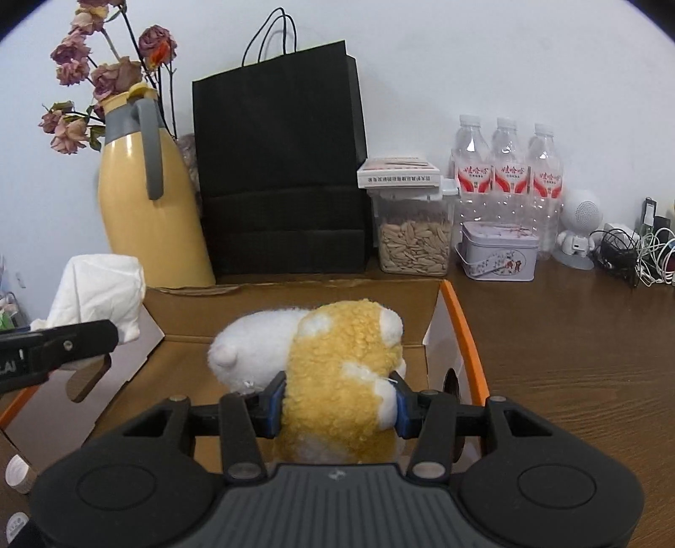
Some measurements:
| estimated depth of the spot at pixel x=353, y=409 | 4.1 in |
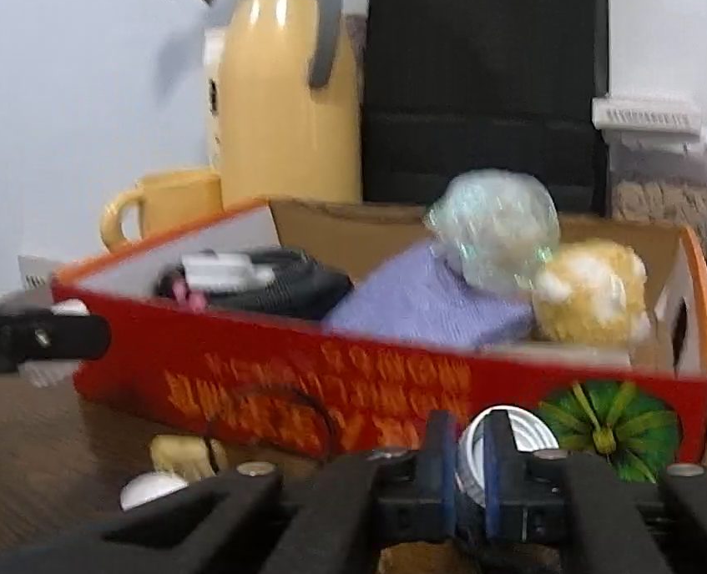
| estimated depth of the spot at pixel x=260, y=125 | 21.6 in |
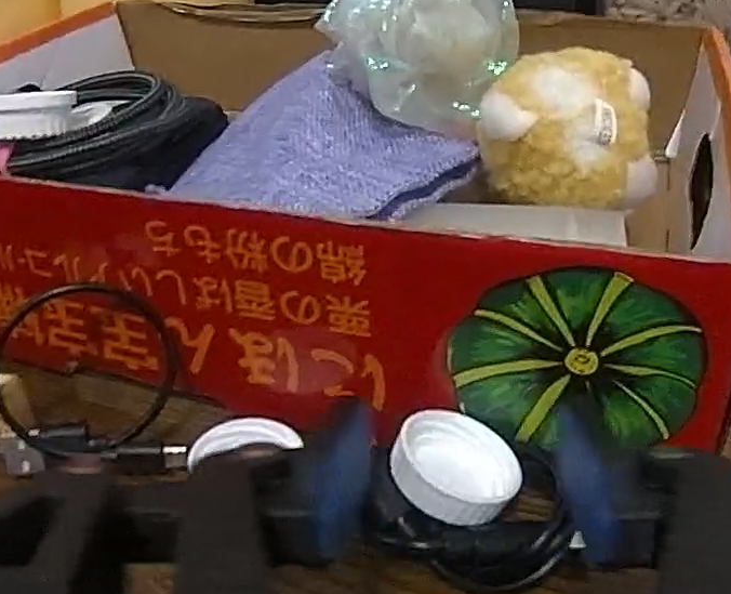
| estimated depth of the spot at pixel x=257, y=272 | 7.6 in |
